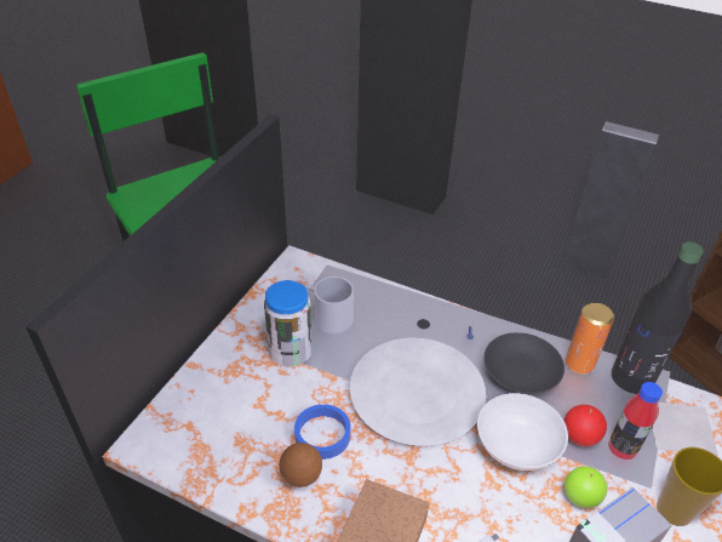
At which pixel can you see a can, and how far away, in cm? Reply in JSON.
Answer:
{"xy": [589, 337], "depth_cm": 119.3}

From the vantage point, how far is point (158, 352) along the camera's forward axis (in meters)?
1.186

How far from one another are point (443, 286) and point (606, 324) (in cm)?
161.0

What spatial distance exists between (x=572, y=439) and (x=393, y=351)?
342mm

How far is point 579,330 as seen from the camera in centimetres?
120.4

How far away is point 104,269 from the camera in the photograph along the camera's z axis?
999 mm

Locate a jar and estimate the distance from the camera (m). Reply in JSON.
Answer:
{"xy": [288, 323], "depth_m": 1.173}

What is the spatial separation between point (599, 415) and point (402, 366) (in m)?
0.340

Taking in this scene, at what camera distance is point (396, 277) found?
2.813 m

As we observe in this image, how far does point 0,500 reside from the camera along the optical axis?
205.3 centimetres

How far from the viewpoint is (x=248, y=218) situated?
133.0 centimetres

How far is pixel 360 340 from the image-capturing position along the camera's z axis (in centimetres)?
130.6

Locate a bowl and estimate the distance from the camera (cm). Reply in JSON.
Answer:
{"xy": [523, 363], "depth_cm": 126.9}

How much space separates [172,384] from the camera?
121.9 cm

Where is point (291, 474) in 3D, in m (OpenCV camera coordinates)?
(-0.104, 0.303, 1.038)

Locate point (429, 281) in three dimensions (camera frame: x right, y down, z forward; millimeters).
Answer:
(271, 45, 2796)

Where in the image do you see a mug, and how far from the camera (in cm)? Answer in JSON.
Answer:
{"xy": [328, 312], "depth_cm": 128.1}

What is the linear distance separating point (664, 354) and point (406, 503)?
1.643 ft
